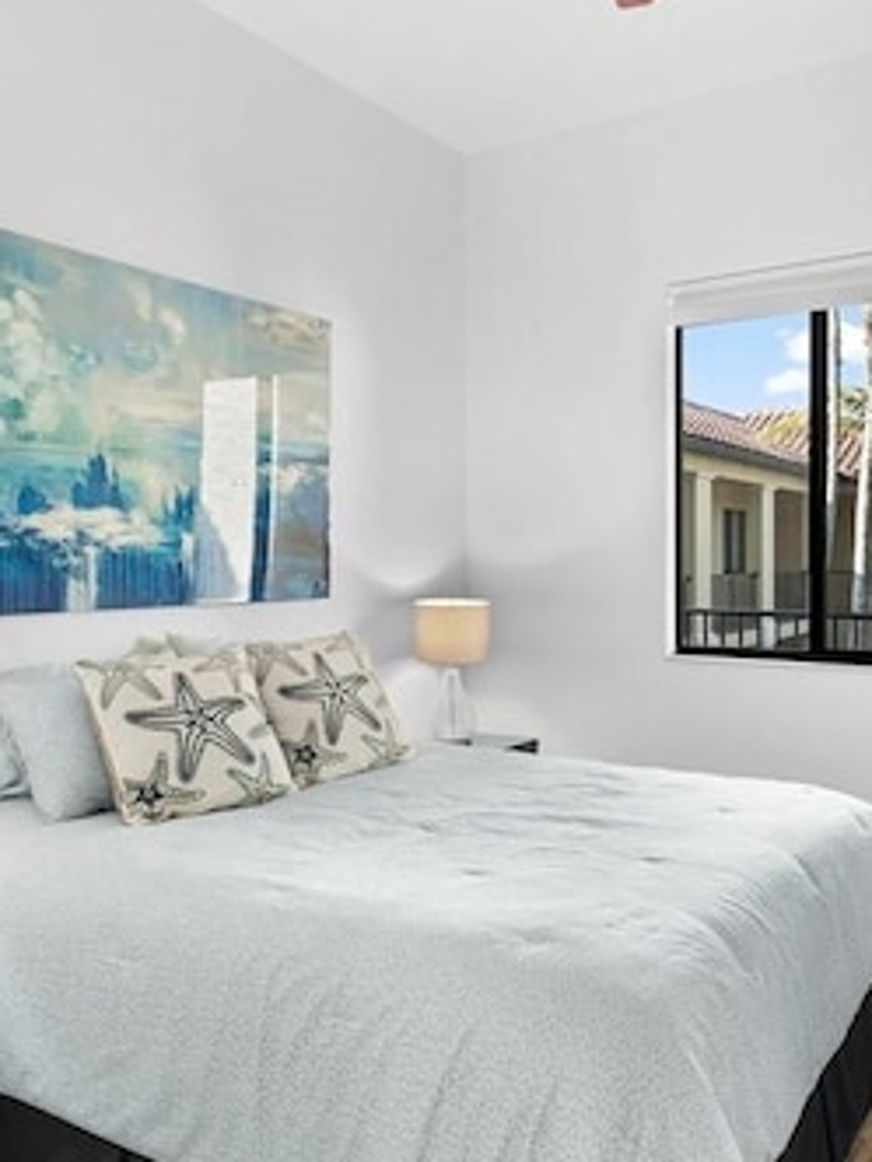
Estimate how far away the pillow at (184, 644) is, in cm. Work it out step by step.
Opposite edges: (130, 646), (239, 646)
Real size ≈ 31.7 cm
Size in pixels = 239 − 130 = 109 px
Focal length ≈ 1060 px
Depth = focal length × real size / size in pixels = 1060 × 31.7 / 109 = 308.3 cm
